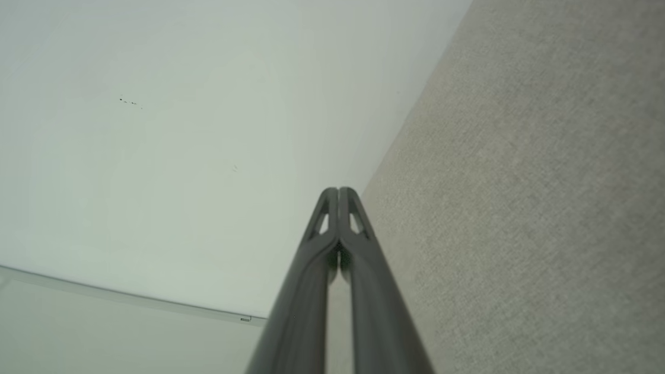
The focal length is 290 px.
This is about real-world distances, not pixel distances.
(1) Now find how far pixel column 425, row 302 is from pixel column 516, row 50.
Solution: Just about 21.9 cm.
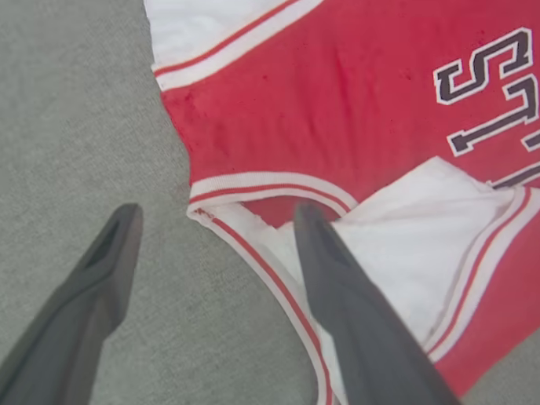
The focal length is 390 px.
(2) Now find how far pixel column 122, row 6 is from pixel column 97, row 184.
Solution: Just about 12.7 cm.
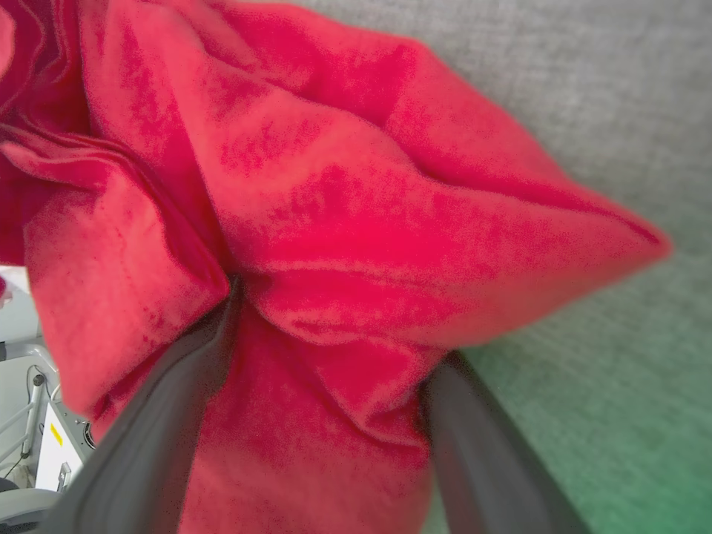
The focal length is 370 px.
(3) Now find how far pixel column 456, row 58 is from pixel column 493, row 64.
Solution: Just about 0.8 cm.
